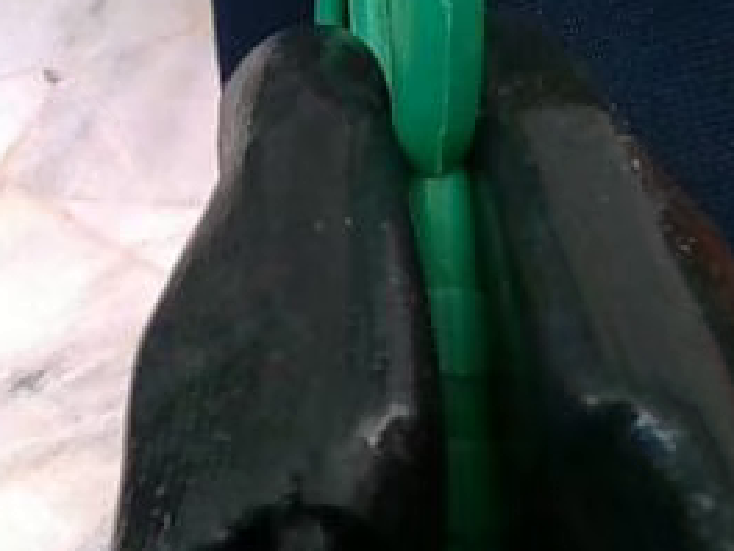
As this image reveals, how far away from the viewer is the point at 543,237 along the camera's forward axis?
6.3 cm

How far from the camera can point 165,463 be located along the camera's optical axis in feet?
0.205

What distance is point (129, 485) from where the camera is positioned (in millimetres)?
63

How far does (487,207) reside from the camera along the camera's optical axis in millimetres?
69

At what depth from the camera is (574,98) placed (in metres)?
0.072

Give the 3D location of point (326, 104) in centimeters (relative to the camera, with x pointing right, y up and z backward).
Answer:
(-0.3, 1.1, -7.2)

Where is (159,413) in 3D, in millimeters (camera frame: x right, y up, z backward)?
(-12, -8, -63)

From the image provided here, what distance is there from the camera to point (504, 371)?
0.065 meters

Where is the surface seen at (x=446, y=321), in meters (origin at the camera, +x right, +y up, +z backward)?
(0.005, -0.003, -0.069)

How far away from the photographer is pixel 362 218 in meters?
0.066

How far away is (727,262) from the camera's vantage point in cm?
6.7

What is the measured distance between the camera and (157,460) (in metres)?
0.063
